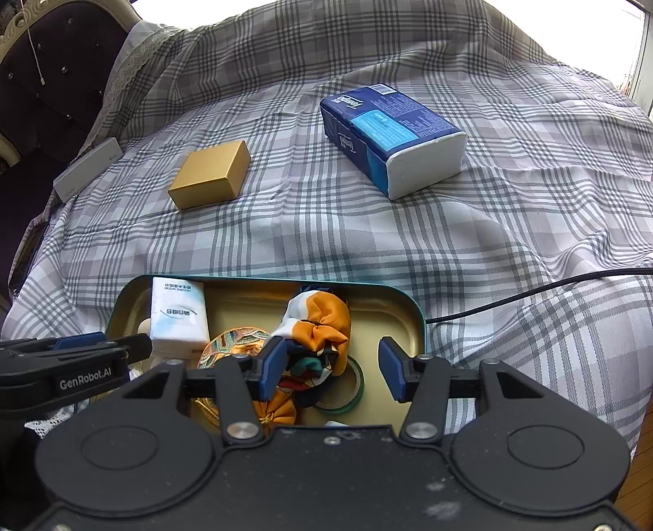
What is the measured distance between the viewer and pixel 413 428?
0.057 m

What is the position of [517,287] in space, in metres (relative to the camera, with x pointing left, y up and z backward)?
(-0.163, -0.017, -0.236)

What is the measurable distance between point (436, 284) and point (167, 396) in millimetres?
236

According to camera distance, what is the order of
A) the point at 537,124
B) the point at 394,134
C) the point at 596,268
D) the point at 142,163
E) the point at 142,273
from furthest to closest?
the point at 142,163 > the point at 537,124 > the point at 142,273 > the point at 394,134 > the point at 596,268

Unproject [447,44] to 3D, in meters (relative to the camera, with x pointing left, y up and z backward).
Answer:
(-0.224, 0.441, -0.450)

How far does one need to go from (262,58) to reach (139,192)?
1.190 ft

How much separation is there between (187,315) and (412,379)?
0.210m

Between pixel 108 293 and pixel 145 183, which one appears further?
pixel 145 183

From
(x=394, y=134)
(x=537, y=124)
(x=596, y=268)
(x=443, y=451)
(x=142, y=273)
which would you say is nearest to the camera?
(x=443, y=451)

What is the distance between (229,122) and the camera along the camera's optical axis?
47.9 cm

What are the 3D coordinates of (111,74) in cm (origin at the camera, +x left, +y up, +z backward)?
(50.8, 44.1, -44.7)

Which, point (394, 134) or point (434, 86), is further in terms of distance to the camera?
point (434, 86)

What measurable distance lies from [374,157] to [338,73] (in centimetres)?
36.5

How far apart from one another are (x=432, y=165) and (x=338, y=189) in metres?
0.105

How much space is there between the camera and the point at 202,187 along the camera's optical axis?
0.326 metres

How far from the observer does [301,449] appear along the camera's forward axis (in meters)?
0.052

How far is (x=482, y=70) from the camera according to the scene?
0.467 meters

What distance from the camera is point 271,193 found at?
335 mm

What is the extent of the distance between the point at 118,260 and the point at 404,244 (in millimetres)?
353

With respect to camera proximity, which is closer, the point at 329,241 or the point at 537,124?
the point at 329,241

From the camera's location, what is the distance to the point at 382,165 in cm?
27.5

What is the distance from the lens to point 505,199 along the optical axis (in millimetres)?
285

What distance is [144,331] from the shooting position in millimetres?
242
